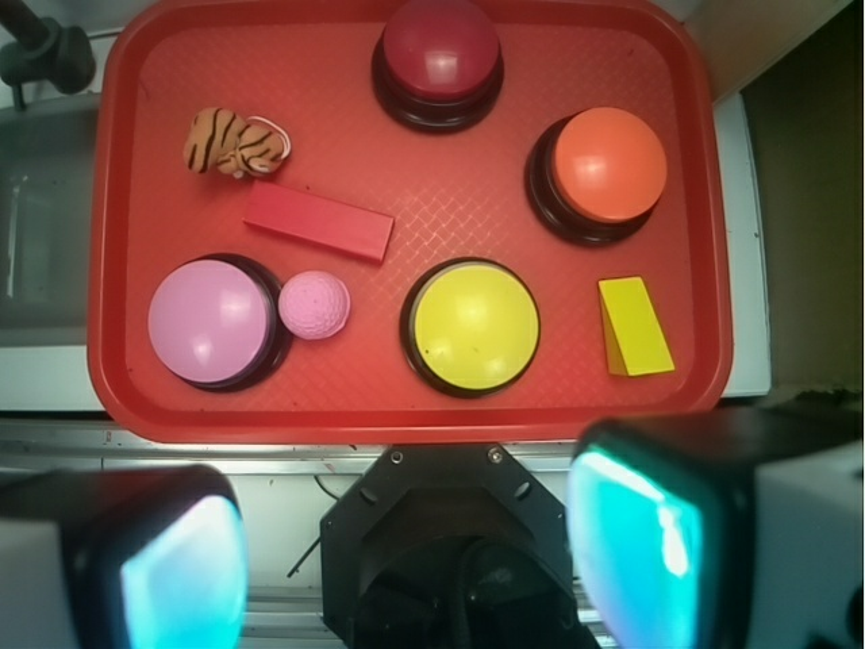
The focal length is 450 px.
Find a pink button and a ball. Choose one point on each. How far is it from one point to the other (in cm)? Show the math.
Pink button: pixel (215, 322), depth ≈ 24.5 cm
Ball: pixel (315, 304), depth ≈ 24.4 cm
Gap in the image plane ≈ 5.7 cm
Depth gap = 24.5 - 24.4 = 0.1 cm
Straight-line distance = √(gap in the image plane² + depth gap²) = √(5.7² + 0.1²) = 5.7 cm
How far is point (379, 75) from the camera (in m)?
0.272
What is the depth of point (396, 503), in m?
0.260
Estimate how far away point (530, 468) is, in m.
0.280
